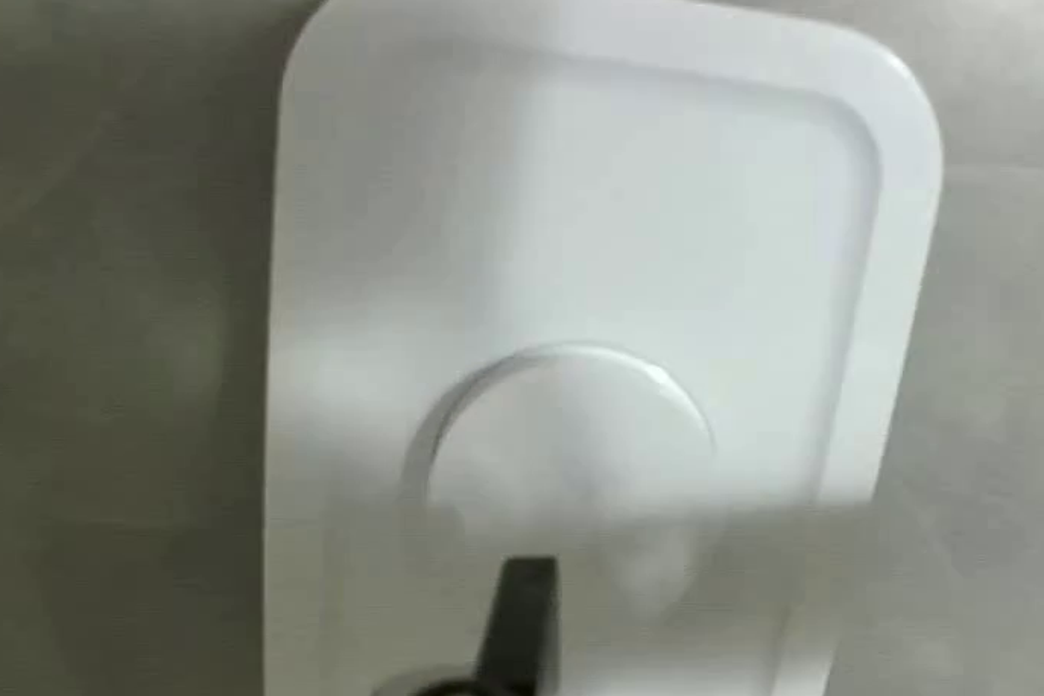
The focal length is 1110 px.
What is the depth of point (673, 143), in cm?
18.0
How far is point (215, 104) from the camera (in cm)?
19.8
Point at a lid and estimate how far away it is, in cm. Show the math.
Location: (692, 211)
Opposite edges: (269, 310), (886, 444)
Span in pixels = sqrt((886 - 269)^2 + (444 - 310)^2) = 631 px
Actual span: about 10.6 cm
Distance = focal length * actual span / span in pixels = 1110 * 10.6 / 631 = 18.6 cm
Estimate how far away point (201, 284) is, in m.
0.210
